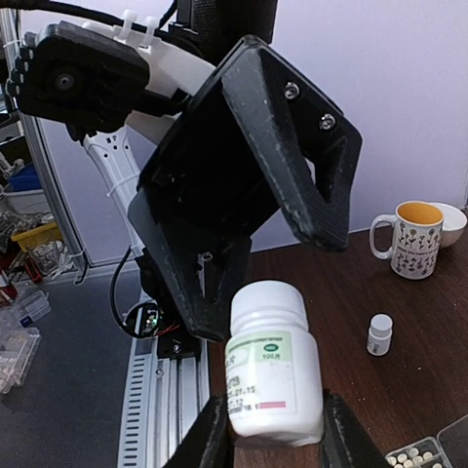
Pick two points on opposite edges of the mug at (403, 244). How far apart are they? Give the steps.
Actual size ≈ 13.4 cm
Endpoints: (397, 273), (413, 200)
Size in the image = sqrt((413 - 397)^2 + (273 - 200)^2) = 75 px
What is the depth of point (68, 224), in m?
0.637
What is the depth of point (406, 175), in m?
0.744
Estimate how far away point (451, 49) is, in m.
0.608
